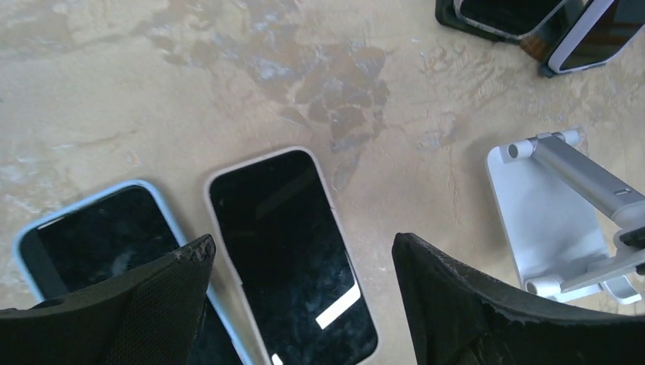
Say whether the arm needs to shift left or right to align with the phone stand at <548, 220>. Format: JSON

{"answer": "right"}

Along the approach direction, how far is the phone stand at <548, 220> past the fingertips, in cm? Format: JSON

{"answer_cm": 4.7}

